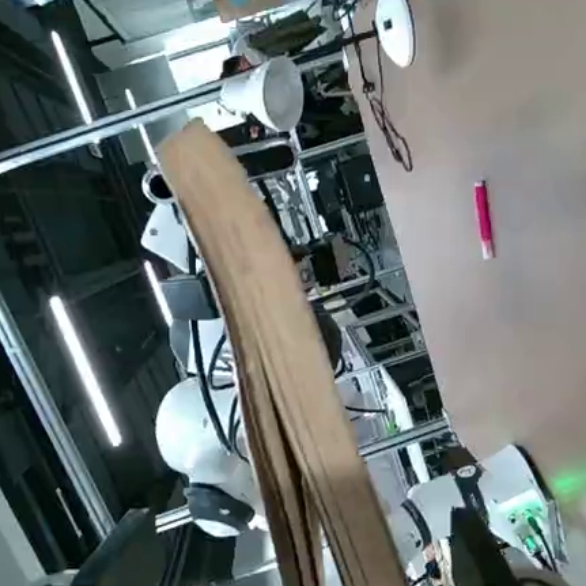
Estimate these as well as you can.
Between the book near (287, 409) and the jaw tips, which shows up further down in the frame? the jaw tips
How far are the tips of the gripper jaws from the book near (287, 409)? ~4.4 centimeters
